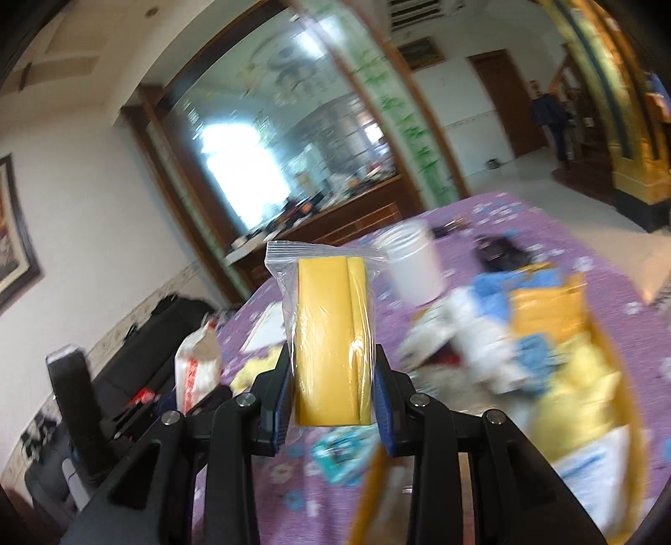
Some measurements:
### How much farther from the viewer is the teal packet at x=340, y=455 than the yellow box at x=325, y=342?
The depth gap between the yellow box at x=325, y=342 and the farther teal packet at x=340, y=455 is 0.089 metres.

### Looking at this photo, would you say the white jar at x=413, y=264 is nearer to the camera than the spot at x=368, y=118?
yes

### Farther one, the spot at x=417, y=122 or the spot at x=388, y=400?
Measured from the camera, the farther of the spot at x=417, y=122 and the spot at x=388, y=400 is the spot at x=417, y=122.

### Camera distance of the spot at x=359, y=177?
The distance between the lens and the spot at x=359, y=177 is 1.311 metres.

